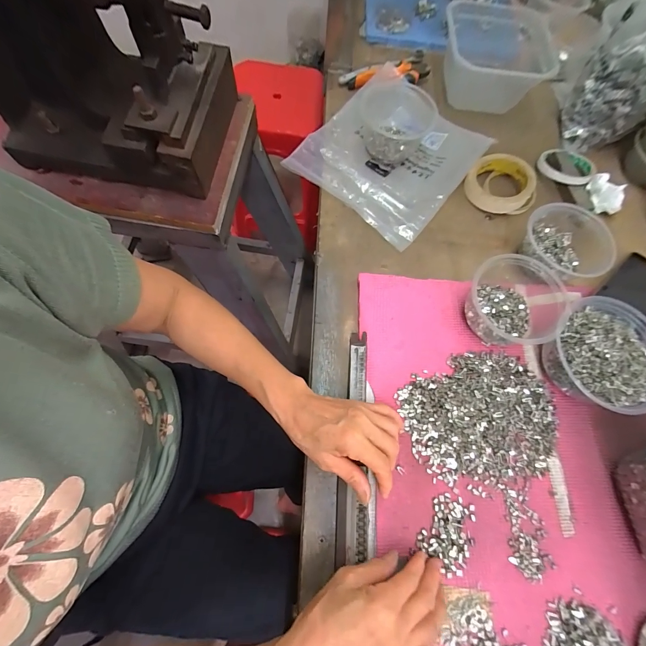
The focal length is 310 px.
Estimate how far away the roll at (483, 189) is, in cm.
49.5
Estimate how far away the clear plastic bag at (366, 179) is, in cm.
49.1
